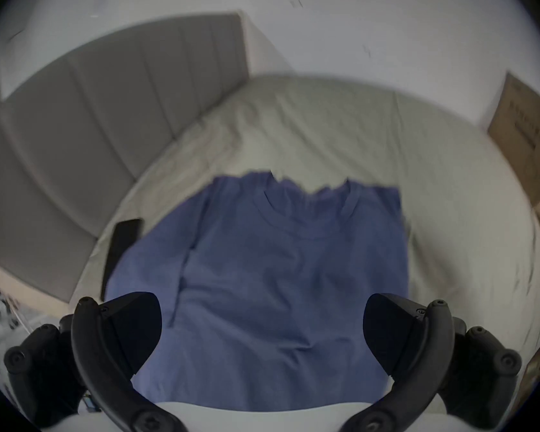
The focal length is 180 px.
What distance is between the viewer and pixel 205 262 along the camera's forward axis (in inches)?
8.85

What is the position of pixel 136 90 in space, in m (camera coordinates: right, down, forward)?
(-0.276, -0.258, 0.250)

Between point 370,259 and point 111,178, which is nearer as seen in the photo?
point 370,259

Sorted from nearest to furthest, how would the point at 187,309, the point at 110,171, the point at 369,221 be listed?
the point at 187,309 → the point at 369,221 → the point at 110,171

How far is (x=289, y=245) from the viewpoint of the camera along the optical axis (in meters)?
0.229

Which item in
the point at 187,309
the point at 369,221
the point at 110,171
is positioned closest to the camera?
the point at 187,309

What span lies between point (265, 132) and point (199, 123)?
214 mm

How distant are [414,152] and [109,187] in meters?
0.649

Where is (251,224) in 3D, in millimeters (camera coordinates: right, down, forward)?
(-25, 12, 251)

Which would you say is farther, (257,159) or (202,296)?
(257,159)

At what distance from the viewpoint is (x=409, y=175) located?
10.81 inches

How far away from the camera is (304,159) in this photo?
0.312m

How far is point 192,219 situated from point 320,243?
19.0cm

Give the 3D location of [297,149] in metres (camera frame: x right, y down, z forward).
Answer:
(0.052, -0.126, 0.328)

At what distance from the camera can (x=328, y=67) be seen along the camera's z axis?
0.660 metres

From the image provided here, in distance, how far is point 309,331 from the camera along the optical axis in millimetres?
170

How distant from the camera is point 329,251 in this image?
0.219 meters

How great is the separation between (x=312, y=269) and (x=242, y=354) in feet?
0.414

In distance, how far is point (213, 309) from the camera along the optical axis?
0.191 meters

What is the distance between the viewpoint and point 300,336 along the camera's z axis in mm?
169

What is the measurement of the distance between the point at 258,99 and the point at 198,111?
7.41 inches

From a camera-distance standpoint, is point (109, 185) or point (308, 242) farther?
point (109, 185)

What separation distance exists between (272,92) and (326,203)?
483 millimetres
